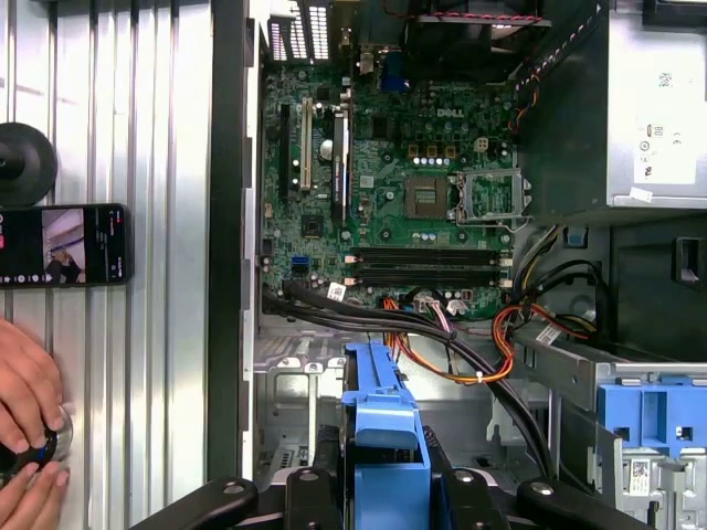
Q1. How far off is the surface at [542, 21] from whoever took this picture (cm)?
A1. 28.6 cm from the camera.

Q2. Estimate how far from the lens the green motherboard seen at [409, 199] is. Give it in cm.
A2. Roughly 42.5 cm from the viewpoint.

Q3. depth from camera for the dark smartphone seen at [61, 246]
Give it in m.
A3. It's 0.421 m away.

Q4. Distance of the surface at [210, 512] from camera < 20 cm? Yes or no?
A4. Yes

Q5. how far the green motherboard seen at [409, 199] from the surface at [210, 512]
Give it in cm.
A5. It comes to 36.4 cm.

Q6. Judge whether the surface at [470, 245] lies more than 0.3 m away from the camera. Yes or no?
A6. Yes

